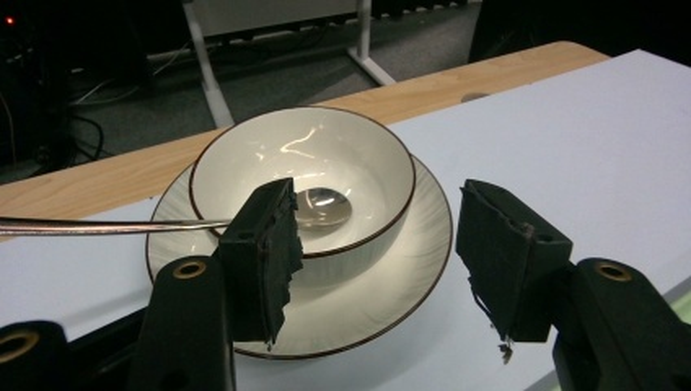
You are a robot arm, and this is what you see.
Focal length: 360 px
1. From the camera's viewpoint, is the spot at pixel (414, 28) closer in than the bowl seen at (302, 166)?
No
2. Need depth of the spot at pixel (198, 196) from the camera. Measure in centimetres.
Around 17.3 cm
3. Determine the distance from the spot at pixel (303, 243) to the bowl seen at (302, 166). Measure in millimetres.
Around 50 mm
